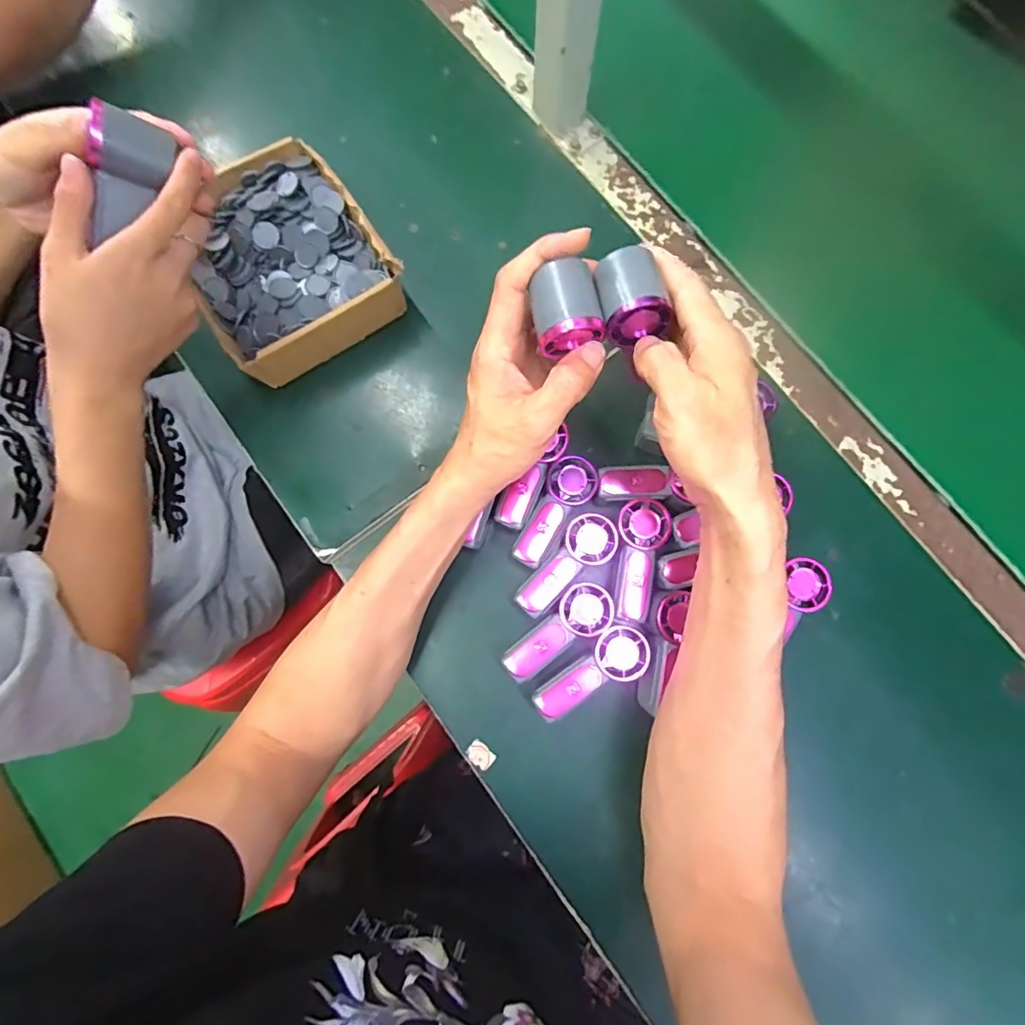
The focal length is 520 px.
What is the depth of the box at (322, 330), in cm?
45.9
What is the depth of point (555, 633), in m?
0.38
